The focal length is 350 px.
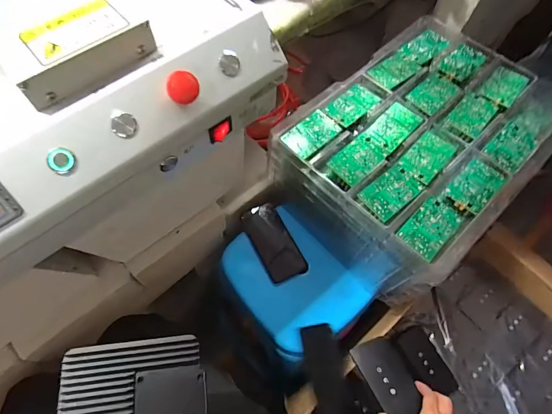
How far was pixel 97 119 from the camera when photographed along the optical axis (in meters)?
0.292

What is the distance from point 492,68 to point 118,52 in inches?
27.23

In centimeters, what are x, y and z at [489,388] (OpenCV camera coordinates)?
(42.8, 36.7, 73.2)

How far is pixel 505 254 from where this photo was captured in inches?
32.35

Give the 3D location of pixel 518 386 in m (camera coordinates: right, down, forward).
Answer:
(0.484, 0.361, 0.733)

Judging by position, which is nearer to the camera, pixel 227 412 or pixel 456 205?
pixel 227 412

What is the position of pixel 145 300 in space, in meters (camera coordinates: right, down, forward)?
(-0.259, 0.184, 0.667)

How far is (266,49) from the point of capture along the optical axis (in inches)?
14.15

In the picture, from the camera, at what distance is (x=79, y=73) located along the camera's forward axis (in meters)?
0.282

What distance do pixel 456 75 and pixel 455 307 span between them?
1.598 ft

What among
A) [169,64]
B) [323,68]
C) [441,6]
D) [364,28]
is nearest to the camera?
[169,64]

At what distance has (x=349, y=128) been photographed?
62.7 cm

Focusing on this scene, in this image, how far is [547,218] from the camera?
3.789ft

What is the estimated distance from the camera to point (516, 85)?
2.234 feet

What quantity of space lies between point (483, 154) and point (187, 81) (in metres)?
0.532

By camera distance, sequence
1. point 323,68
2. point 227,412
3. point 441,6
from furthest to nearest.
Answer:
point 323,68
point 441,6
point 227,412

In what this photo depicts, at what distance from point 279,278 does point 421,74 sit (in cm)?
48.0

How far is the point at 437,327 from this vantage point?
789 millimetres

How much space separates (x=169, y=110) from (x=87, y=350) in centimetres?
24.7

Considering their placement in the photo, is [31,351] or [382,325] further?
[382,325]

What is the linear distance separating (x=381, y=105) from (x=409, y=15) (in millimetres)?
414

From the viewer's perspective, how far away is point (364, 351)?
2.038 ft

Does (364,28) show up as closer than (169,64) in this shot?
No
